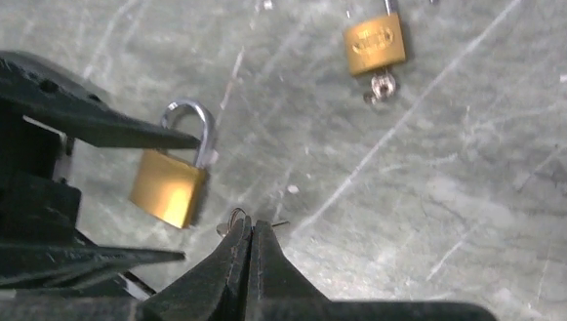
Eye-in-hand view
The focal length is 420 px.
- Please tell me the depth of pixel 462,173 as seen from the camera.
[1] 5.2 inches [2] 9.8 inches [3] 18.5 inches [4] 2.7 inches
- [2]
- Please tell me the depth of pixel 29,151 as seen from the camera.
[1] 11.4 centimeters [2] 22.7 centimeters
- [2]
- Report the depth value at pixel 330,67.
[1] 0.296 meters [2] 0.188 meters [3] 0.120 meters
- [1]
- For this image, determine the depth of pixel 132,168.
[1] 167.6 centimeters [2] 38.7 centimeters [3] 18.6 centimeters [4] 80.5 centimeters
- [2]
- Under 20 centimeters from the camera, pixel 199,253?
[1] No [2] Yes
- [1]
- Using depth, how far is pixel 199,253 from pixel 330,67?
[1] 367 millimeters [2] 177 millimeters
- [2]
